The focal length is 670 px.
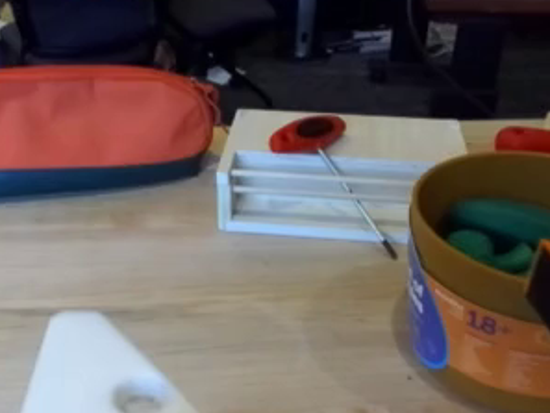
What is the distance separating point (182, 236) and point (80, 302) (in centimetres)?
10.1

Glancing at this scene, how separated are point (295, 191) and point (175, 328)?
0.497 feet

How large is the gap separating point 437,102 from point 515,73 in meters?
1.512

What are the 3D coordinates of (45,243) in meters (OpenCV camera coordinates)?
(-0.175, 0.028, 0.500)

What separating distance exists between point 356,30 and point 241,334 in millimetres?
3343

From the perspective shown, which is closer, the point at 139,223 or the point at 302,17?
the point at 139,223

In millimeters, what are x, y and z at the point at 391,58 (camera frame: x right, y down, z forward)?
(520, -666, 3111)

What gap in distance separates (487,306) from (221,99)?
8.723ft

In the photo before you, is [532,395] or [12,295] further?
[12,295]

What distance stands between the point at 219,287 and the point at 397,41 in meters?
2.742

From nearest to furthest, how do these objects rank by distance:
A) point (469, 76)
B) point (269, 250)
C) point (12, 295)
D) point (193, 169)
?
point (12, 295) < point (269, 250) < point (193, 169) < point (469, 76)

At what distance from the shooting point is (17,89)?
532 millimetres

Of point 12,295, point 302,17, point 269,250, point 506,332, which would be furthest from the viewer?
point 302,17

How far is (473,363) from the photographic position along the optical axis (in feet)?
1.174

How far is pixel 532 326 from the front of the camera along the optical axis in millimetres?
327

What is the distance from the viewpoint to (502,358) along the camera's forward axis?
345mm

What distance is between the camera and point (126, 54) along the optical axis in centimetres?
217.9

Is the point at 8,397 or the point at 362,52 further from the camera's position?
the point at 362,52

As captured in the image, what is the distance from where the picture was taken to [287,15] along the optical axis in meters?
3.374

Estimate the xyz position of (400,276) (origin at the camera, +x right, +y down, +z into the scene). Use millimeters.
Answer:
(87, 49, 477)

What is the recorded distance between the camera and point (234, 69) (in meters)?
3.020

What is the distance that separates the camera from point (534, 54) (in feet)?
10.612

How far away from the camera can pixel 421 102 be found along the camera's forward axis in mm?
2981
